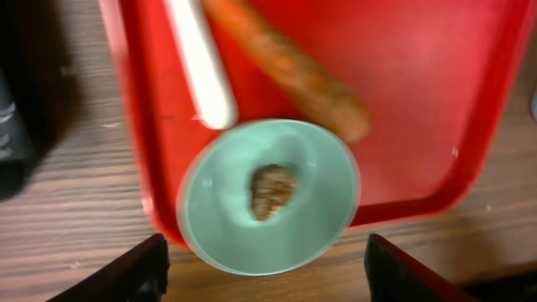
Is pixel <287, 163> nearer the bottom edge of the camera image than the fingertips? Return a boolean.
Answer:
false
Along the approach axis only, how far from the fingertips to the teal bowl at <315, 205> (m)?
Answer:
0.115
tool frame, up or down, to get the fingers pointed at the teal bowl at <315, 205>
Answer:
down
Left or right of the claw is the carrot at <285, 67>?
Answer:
right
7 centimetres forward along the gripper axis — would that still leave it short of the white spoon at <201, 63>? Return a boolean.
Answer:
true
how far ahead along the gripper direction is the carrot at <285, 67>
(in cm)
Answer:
10.6
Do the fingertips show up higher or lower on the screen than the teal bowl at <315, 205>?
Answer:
lower
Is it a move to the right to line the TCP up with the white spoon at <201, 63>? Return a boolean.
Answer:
false
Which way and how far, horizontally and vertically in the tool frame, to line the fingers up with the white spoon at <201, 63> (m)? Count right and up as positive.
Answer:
(-0.042, +0.047)
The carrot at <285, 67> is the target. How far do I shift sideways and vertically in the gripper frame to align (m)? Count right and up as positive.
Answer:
(+0.011, +0.045)
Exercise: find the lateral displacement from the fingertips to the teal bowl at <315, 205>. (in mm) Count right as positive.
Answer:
+39
